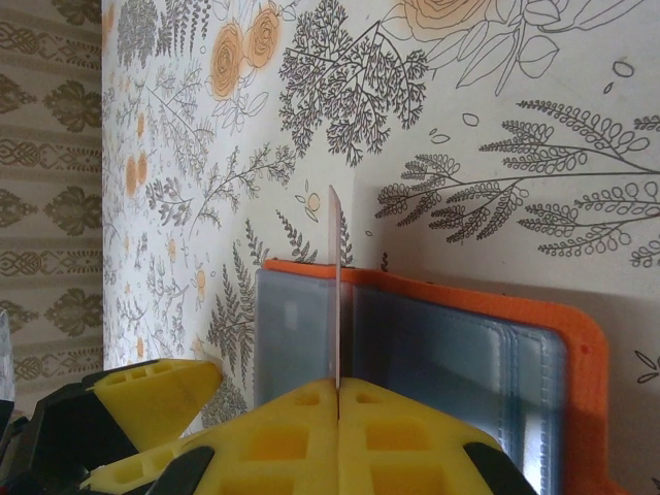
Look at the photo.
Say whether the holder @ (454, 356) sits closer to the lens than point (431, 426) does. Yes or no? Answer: No
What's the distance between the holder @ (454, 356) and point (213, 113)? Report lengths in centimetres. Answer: 19.7 centimetres
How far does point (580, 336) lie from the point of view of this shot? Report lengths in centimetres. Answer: 8.2 centimetres
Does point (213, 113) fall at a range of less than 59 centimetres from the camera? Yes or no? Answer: Yes
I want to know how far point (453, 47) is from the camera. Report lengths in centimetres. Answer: 11.1 centimetres
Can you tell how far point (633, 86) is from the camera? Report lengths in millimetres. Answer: 80 millimetres
